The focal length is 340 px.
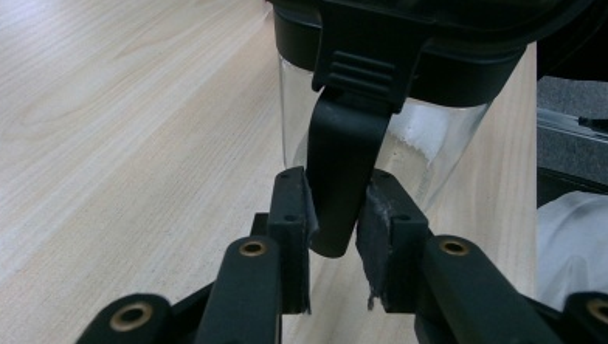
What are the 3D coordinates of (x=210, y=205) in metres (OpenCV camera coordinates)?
(-0.043, 0.015, 0.154)

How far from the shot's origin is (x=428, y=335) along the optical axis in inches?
2.72

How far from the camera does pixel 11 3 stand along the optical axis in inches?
10.46

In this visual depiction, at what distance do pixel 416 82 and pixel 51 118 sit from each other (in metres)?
0.20

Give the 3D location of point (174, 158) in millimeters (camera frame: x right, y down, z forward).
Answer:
(-65, -7, 170)

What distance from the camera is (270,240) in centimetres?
7.0

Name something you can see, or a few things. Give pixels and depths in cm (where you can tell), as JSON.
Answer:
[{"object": "clear container", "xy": [435, 147]}, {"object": "black lid", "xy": [442, 8], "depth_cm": 7.3}]

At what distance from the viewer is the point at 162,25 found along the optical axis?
249mm

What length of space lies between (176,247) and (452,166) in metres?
0.12

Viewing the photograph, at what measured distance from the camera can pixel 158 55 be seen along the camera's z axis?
8.87 inches

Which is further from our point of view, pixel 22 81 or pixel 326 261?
pixel 22 81

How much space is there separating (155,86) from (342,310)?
168mm

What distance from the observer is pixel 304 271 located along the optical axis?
0.246ft

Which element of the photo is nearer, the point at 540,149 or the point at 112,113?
the point at 112,113

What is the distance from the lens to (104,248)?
14.0 centimetres

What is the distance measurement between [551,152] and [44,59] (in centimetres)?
120.1

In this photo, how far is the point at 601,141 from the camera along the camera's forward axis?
40.19 inches

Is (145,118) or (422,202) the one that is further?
(145,118)
